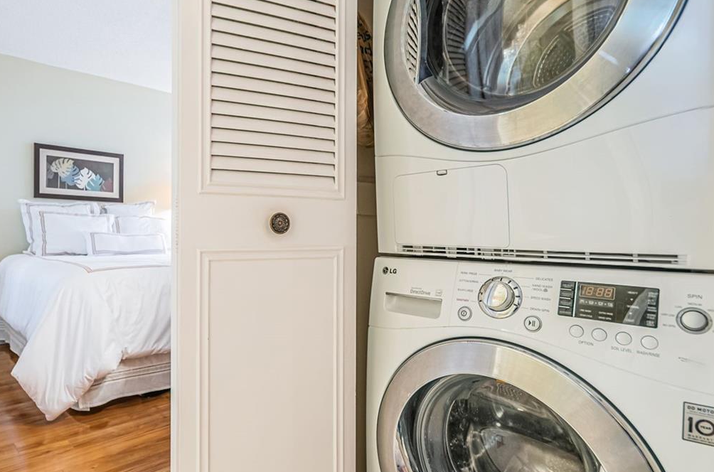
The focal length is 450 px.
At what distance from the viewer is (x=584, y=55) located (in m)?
0.83

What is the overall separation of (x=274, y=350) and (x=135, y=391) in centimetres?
173

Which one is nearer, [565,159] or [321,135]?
[565,159]

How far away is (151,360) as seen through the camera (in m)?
2.33

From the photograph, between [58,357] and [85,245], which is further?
[85,245]

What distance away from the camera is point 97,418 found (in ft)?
6.84

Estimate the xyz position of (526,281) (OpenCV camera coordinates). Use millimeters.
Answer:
(288, 80, 851)

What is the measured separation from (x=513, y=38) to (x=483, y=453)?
0.84m

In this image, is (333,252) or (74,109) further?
(74,109)

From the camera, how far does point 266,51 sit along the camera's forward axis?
965 mm

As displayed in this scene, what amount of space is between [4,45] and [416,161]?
150 inches

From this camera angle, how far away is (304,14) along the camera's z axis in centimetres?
102

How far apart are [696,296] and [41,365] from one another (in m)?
2.39

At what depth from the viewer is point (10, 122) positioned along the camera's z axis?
3306mm

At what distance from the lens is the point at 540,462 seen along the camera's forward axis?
0.89 m

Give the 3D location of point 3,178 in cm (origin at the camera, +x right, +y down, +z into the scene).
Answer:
(-293, -48, 329)

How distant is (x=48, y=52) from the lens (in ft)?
10.8

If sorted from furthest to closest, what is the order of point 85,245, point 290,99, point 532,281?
1. point 85,245
2. point 290,99
3. point 532,281

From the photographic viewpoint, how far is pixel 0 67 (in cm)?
324

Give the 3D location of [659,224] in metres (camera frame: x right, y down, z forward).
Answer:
(0.43, -0.02, 0.73)

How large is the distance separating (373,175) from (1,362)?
3.14 meters

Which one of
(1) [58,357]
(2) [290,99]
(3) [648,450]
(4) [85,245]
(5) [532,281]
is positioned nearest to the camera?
(3) [648,450]

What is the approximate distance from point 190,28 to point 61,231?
3121mm
